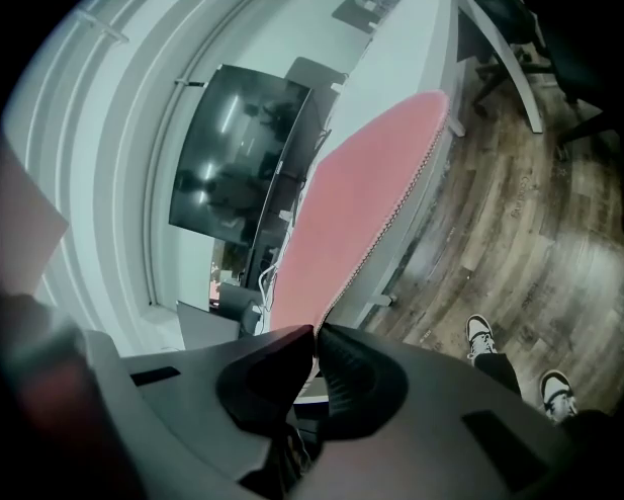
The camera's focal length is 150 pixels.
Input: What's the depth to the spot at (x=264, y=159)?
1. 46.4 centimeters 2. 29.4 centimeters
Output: 1
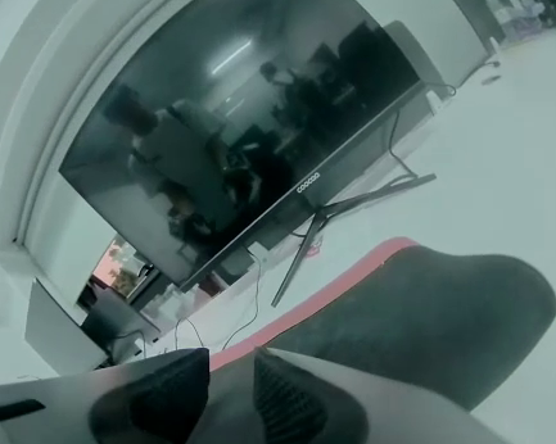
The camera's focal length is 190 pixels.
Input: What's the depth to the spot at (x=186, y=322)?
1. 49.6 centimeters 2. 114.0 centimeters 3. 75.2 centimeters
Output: 1
